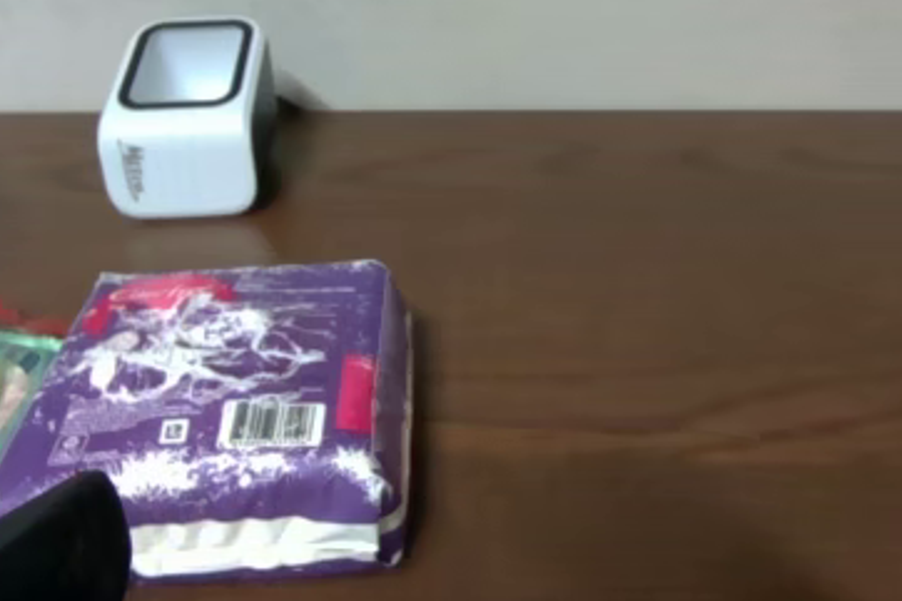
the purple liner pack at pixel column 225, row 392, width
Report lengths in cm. 12.5 centimetres.
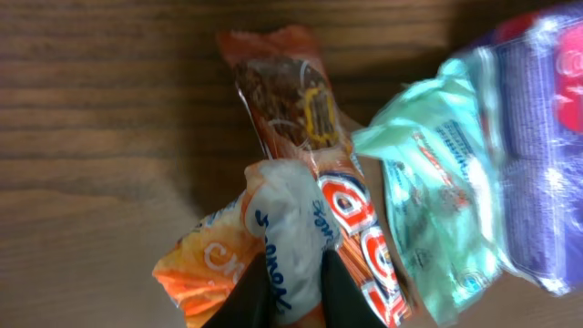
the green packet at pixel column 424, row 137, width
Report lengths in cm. 5.2 centimetres.
